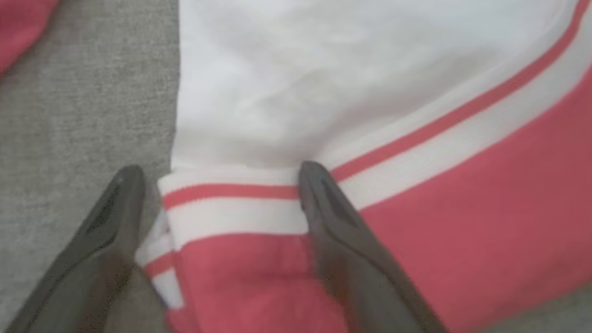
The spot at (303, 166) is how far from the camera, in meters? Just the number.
0.100

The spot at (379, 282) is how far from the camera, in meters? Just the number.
0.076

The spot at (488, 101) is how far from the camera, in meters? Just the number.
0.109

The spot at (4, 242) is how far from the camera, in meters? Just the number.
0.078

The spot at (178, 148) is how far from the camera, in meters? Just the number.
0.095

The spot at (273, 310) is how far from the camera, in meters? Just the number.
0.084

